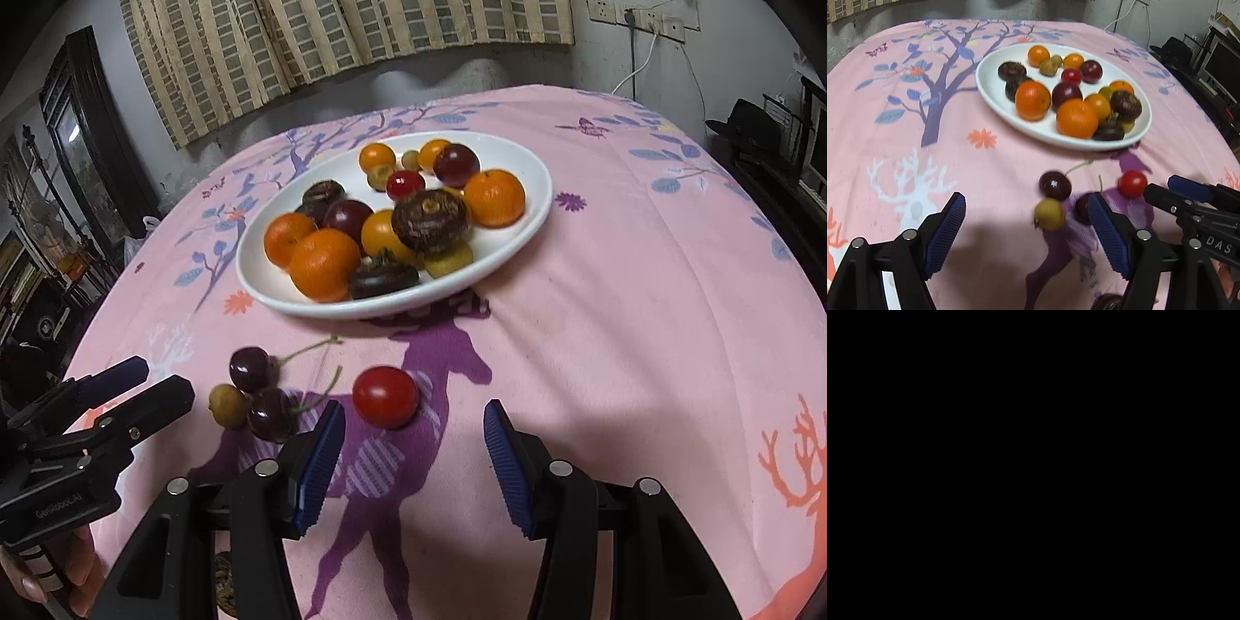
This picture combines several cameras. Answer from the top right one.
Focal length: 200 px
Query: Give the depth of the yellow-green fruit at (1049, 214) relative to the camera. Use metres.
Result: 0.144 m
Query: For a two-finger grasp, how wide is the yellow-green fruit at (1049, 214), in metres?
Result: 0.024 m
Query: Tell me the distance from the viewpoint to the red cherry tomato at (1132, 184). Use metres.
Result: 0.173 m
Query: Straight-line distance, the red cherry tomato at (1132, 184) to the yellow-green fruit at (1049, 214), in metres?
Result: 0.094 m
